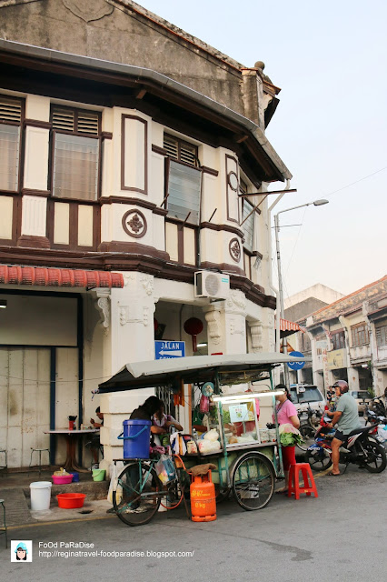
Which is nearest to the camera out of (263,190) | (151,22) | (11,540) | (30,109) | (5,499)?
(11,540)

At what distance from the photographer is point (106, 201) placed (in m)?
10.7

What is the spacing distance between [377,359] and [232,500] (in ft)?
110

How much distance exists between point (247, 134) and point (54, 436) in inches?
308

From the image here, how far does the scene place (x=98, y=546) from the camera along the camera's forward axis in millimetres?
6445

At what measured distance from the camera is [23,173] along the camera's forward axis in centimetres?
1029

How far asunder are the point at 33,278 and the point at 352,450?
6.78 m

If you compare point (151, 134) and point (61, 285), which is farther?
point (151, 134)

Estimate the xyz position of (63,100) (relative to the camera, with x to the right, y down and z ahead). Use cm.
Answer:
(-245, -357, 1068)

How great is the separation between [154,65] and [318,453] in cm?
900

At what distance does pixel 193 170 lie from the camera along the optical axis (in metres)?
12.4

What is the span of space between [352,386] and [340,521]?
4081 cm

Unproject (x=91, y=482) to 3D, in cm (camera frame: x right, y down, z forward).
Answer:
(-173, 324, 963)

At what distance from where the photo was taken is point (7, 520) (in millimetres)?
7754

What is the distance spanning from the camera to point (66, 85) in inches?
420

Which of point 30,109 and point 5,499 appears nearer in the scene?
point 5,499

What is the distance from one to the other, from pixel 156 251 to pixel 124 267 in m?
0.91

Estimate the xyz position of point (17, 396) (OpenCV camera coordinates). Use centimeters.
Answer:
(-356, 212, 1152)

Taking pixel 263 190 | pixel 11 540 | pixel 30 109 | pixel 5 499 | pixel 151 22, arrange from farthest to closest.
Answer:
pixel 263 190 → pixel 151 22 → pixel 30 109 → pixel 5 499 → pixel 11 540

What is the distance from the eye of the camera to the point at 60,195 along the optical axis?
415 inches

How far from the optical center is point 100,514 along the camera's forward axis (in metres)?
8.41

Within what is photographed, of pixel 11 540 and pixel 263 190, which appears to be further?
pixel 263 190

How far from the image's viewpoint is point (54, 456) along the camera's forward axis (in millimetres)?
11570
